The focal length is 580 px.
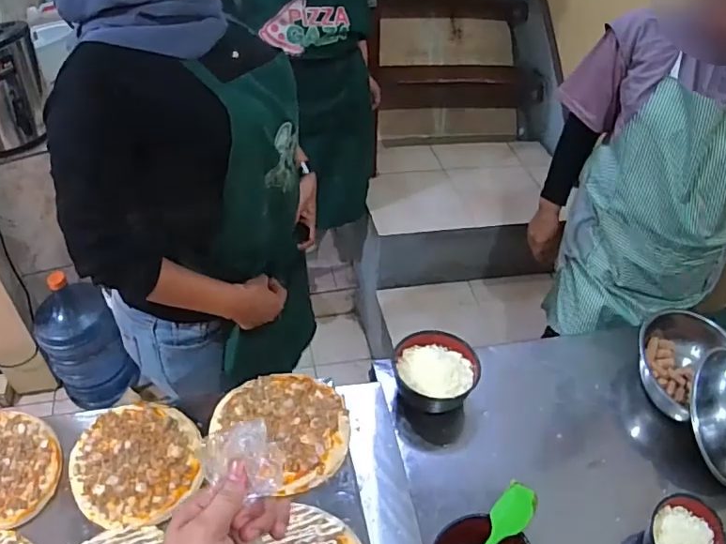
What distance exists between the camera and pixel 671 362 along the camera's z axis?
993mm

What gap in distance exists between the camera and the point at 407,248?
1714mm

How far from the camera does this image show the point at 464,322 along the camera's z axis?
1.648m

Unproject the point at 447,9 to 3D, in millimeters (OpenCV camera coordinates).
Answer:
(351, -1034, 2076)

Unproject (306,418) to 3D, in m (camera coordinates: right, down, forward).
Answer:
(-0.078, 0.207, 0.795)

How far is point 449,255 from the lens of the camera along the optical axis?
1759mm

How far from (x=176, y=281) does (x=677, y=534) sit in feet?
2.658

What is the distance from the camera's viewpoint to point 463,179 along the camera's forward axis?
74.76 inches

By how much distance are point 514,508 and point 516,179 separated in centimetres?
139.3

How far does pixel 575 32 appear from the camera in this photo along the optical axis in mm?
1697

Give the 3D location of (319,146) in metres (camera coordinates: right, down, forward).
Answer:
(-0.106, -0.329, 1.477)

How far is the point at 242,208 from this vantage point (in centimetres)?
78.3

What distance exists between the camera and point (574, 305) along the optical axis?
1181mm

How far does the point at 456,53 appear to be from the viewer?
219.9cm

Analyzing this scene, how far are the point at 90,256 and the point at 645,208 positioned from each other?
38.99 inches

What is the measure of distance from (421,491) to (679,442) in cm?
53.7
